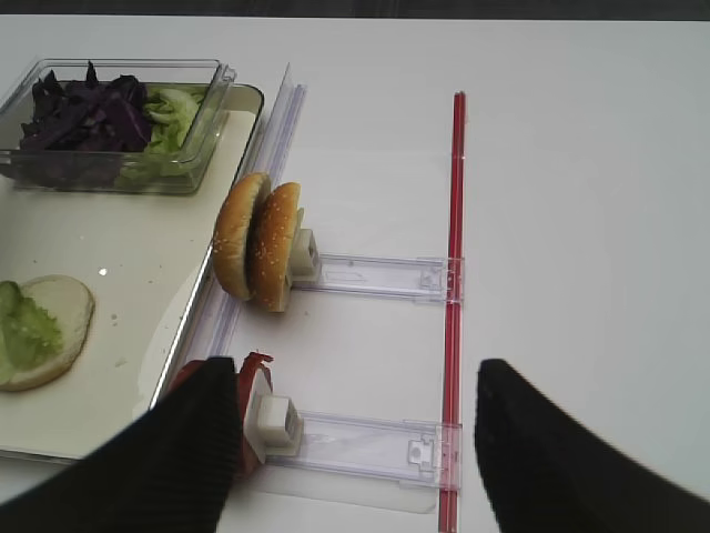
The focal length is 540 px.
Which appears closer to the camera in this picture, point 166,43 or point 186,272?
point 186,272

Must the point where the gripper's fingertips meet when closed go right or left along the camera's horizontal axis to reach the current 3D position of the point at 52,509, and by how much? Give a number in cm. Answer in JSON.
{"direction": "left", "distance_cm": 3.6}

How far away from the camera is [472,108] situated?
1.629ft

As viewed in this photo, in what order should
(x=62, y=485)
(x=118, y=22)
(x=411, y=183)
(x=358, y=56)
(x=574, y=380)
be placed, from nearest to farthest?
(x=62, y=485)
(x=574, y=380)
(x=411, y=183)
(x=358, y=56)
(x=118, y=22)

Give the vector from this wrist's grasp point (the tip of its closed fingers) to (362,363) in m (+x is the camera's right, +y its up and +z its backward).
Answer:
(0.003, -0.054, -0.252)

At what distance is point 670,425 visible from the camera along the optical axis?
0.330 meters

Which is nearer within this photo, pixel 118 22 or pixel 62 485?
pixel 62 485

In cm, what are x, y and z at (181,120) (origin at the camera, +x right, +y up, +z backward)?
(-15.8, 11.5, -48.6)

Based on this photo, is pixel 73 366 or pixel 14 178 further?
pixel 14 178

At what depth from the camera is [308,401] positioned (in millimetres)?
366

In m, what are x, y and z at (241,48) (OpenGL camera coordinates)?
(-0.126, 0.217, -0.586)

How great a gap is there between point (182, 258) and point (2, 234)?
170 mm

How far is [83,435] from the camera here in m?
0.373

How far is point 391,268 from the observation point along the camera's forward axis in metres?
0.410

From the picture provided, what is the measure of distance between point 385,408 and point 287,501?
0.271ft

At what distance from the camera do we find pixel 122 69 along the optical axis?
52.1cm

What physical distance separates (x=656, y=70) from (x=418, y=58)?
219 mm

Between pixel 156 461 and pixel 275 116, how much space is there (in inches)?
18.55

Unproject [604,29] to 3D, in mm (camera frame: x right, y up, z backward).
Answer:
(244, 219, -543)

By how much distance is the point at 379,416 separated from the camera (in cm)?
35.5

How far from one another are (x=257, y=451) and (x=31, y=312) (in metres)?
0.207

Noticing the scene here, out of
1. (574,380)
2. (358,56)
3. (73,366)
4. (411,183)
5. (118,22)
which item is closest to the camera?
(574,380)

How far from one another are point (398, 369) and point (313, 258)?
97 millimetres

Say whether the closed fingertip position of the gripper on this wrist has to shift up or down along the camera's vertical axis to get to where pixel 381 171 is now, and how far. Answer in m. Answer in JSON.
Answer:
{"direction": "up", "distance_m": 0.092}

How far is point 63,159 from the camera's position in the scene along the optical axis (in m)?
0.451

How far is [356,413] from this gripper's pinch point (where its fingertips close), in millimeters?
250

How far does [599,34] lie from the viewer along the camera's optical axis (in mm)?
540
